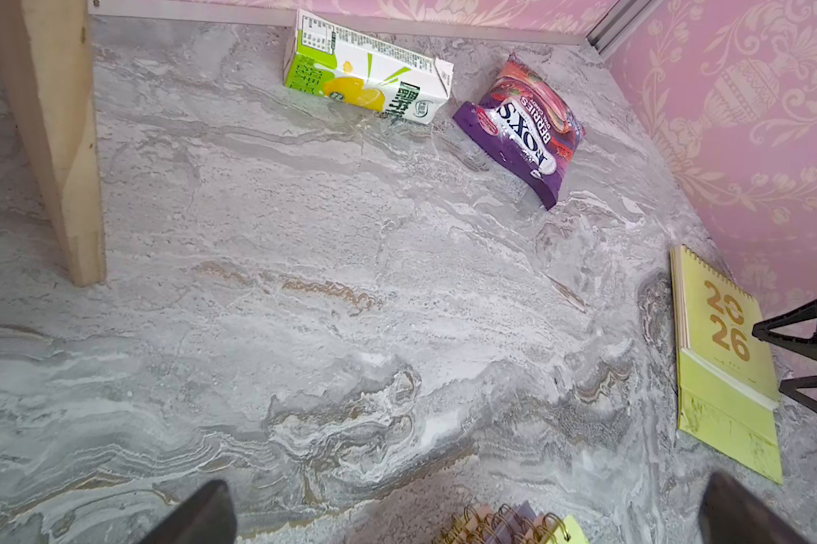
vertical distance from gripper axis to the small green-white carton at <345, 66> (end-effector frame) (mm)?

25 millimetres up.

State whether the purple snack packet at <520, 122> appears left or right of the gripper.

Right.

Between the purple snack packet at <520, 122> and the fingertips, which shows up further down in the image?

The fingertips.

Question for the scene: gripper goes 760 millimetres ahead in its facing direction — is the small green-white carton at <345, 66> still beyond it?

No.

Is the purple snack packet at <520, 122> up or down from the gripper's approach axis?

Down.

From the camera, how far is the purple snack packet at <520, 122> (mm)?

478 millimetres.

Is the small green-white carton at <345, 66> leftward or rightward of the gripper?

Left.

